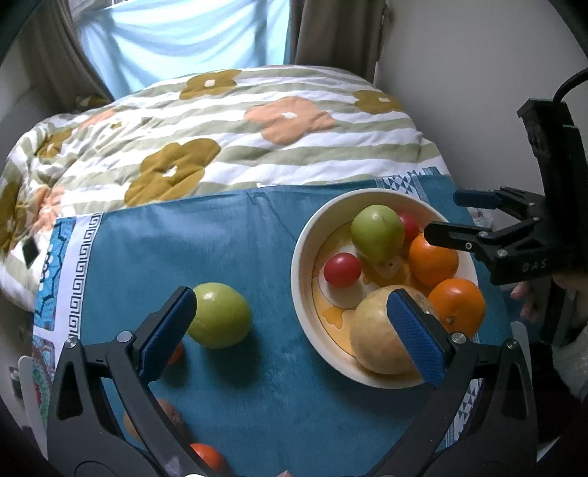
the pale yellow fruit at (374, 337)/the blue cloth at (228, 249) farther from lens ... The blue cloth
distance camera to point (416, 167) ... 22 inches
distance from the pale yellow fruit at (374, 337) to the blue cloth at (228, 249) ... 6 inches
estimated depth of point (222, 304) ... 6 inches
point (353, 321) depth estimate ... 6 inches
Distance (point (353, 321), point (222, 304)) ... 4 inches
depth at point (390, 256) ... 8 inches
